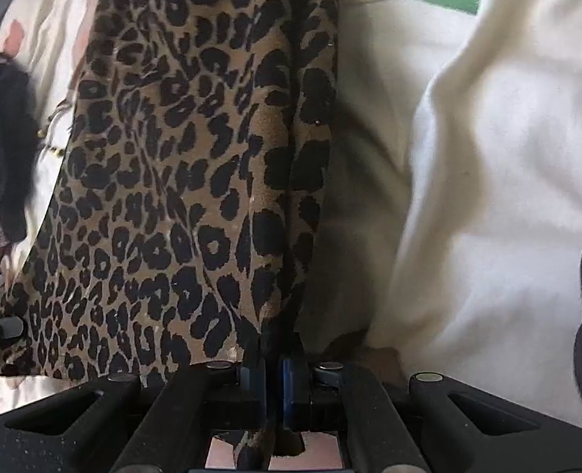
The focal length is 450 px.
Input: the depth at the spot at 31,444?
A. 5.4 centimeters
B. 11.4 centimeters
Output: A
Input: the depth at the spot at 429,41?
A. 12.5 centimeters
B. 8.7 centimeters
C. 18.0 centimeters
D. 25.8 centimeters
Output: C
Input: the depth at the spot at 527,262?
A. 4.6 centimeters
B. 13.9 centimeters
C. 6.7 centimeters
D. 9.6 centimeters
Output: B
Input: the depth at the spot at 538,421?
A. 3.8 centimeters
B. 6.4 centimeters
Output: B
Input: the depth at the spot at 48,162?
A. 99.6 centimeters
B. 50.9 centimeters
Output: B
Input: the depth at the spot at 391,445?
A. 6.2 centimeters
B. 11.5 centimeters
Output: A
